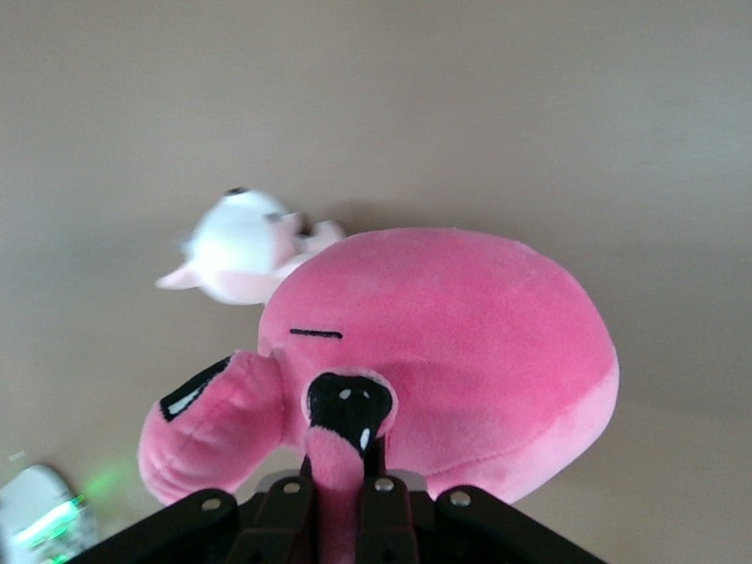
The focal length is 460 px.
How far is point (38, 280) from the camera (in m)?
0.779
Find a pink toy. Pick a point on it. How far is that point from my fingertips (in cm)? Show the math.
Where the fingertips would meet: pixel (349, 449), depth ≈ 16.4 cm
Pink toy: pixel (474, 347), depth ≈ 18.2 cm
Ahead = object depth - fingertip depth = 18.2 - 16.4 = 1.8 cm
Right of the fingertips ≈ 4.9 cm
Down from the fingertips ≈ -3.4 cm
Straight-line distance = √(ahead² + right² + down²) = √(1.8² + 4.9² + (-3.4)²) = 6.2 cm
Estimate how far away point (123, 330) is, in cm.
72.9
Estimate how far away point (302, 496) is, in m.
0.113
